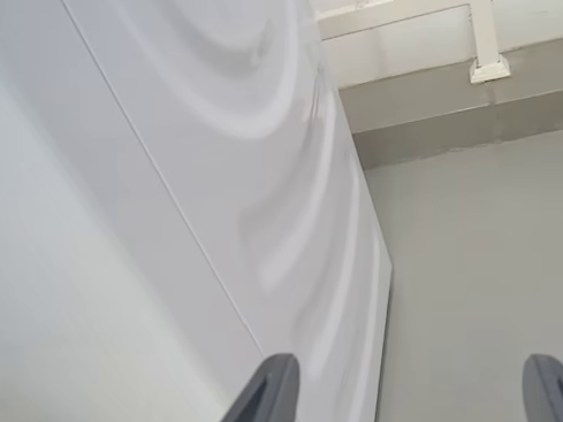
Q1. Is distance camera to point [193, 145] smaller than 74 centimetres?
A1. Yes.

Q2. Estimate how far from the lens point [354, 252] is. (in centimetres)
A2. I'd say 57.2 centimetres.

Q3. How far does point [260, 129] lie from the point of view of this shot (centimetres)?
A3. Maybe 40.5 centimetres.

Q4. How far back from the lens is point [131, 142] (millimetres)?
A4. Close to 273 millimetres.

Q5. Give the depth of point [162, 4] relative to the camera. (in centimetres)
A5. Maybe 31.6 centimetres.

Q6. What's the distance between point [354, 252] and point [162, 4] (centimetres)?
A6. About 32.3 centimetres apart.

